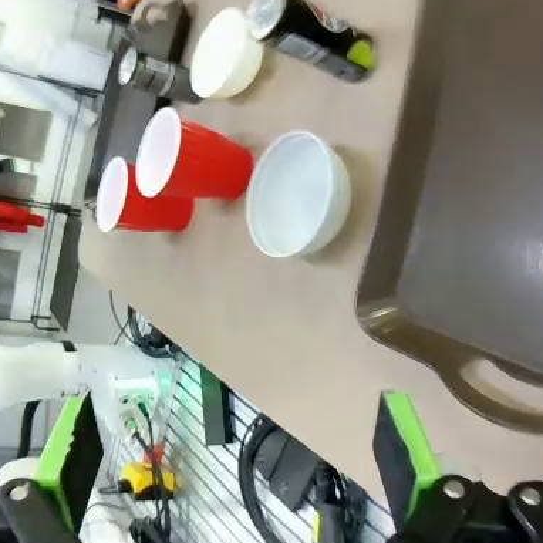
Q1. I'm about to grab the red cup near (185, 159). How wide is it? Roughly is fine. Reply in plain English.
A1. To grasp the red cup near (185, 159), the gripper must open about 8 cm.

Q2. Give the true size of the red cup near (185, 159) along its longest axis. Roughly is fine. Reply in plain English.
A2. The longest visible dimension of the red cup near (185, 159) is 13 cm.

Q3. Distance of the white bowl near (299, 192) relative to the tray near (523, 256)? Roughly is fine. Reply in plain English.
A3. Going straight from the tray near (523, 256) to the white bowl near (299, 192) covers 22 cm.

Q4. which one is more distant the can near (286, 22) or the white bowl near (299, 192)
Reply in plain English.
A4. Given the can near (286, 22) and the white bowl near (299, 192), the farther one from the lens is the white bowl.

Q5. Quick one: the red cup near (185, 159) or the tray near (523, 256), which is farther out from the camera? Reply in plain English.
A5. Of the tray near (523, 256) and the red cup near (185, 159), the more distant from the viewpoint is the red cup.

